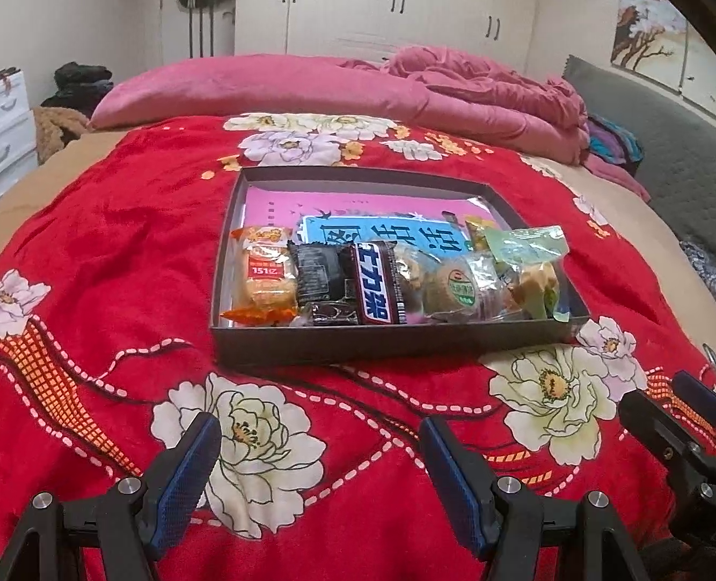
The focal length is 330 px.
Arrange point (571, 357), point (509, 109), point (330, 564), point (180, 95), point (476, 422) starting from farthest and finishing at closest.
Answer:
point (509, 109)
point (180, 95)
point (571, 357)
point (476, 422)
point (330, 564)

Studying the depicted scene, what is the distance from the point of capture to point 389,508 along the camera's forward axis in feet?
0.466

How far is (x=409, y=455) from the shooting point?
0.548ft

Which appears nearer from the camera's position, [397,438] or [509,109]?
[397,438]

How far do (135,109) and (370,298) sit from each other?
29.76 inches

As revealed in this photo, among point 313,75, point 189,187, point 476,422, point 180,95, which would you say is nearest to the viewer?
point 476,422

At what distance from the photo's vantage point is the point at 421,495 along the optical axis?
0.149 meters

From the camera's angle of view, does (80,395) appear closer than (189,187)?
Yes

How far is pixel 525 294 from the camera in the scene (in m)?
0.231

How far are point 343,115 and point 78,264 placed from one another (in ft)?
1.776

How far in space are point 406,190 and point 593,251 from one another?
0.888 ft

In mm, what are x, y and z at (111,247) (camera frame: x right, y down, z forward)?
(-214, -46, 232)

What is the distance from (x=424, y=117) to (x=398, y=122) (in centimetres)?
14.3

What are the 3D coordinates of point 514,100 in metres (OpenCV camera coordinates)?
(0.472, -0.571, 0.784)

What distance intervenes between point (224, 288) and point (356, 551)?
0.183 meters

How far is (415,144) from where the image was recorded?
1.681 feet

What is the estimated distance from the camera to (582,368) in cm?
22.7

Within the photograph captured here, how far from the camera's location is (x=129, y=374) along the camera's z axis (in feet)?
0.487

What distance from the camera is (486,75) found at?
32.28 inches

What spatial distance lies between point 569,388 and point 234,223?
309 mm

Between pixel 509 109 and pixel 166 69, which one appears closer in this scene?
pixel 166 69

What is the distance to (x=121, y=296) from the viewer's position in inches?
7.91

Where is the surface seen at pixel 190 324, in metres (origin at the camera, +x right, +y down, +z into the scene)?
(-0.110, 0.021, 0.198)
